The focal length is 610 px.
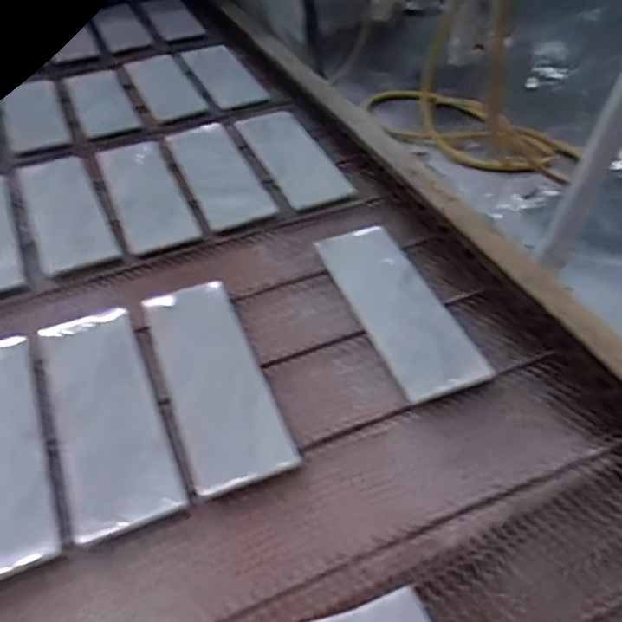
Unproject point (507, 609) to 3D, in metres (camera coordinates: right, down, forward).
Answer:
(0.173, 0.262, 0.536)

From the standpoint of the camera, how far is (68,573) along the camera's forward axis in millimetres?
563

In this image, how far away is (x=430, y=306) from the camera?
808mm

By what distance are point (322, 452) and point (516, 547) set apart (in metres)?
0.211

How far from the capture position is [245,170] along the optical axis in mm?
1100

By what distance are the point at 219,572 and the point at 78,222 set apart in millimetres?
618

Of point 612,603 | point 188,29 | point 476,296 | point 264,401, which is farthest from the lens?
point 188,29

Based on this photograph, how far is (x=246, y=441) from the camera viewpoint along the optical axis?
0.649m

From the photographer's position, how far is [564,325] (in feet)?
2.651

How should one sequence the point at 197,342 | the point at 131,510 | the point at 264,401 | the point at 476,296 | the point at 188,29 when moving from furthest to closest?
the point at 188,29
the point at 476,296
the point at 197,342
the point at 264,401
the point at 131,510

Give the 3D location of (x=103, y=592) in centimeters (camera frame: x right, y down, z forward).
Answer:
(-18.8, 25.5, 55.3)

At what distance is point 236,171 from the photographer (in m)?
1.103

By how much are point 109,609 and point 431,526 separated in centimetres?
30.7

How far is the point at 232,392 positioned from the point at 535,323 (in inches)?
16.26

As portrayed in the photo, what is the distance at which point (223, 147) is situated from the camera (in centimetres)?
116.2

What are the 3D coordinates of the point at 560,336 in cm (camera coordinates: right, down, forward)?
(32.4, 3.3, 79.0)

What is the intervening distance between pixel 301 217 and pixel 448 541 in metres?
0.612

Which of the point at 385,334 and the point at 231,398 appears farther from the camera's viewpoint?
the point at 385,334

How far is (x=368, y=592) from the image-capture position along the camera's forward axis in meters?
0.561

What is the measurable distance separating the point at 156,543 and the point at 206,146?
79.7 cm

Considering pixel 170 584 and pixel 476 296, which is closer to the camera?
pixel 170 584

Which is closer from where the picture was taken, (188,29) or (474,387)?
(474,387)

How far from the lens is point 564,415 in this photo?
0.695 metres
